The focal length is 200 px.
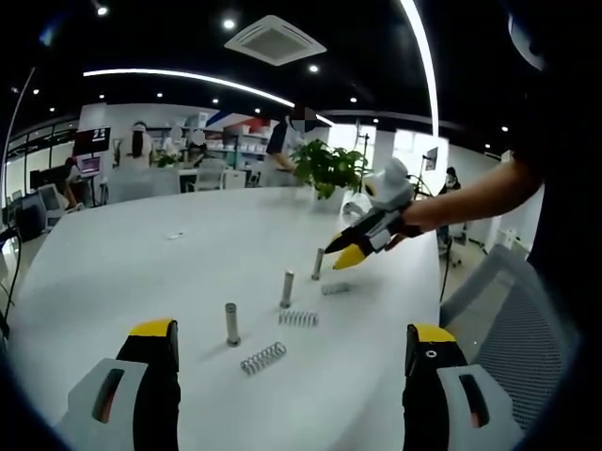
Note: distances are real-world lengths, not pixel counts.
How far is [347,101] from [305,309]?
5.201m

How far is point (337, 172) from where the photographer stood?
32.25 inches

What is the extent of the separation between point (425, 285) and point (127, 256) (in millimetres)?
649

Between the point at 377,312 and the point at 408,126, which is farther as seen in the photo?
the point at 408,126

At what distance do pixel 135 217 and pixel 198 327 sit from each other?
58.6 centimetres

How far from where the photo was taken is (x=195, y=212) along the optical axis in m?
0.663

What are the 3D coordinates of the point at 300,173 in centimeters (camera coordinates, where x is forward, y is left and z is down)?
(89.0, -1.1, -27.1)

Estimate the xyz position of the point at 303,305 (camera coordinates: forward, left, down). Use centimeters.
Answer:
(28.0, -0.8, 10.9)

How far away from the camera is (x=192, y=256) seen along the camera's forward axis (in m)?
0.370

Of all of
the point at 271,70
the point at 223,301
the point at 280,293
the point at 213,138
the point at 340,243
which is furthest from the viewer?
the point at 213,138

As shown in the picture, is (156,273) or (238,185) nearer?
(156,273)

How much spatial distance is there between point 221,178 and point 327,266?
2.828m

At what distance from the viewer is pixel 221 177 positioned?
9.140 ft

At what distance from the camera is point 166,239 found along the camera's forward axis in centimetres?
42.3

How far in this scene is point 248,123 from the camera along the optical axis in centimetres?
459.8

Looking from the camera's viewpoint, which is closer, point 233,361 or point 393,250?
point 233,361

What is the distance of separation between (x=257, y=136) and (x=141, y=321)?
5.334 meters

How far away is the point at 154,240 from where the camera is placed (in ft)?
1.331

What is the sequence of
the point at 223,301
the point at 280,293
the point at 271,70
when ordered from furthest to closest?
the point at 271,70 → the point at 280,293 → the point at 223,301

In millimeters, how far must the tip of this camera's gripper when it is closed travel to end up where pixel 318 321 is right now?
151

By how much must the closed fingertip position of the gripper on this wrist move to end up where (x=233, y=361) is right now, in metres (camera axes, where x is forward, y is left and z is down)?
(0.056, 0.072, 0.079)

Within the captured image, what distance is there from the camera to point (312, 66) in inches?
108.83

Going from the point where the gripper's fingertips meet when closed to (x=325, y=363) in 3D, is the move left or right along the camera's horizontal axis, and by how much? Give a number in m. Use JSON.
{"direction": "right", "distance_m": 0.027}

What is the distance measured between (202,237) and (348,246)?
1.162 ft

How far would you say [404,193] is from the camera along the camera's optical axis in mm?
276

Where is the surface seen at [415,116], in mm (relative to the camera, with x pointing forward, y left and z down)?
(3600, -2832, -2785)

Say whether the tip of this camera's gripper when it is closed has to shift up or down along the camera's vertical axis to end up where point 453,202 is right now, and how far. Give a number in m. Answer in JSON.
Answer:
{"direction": "up", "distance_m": 0.107}
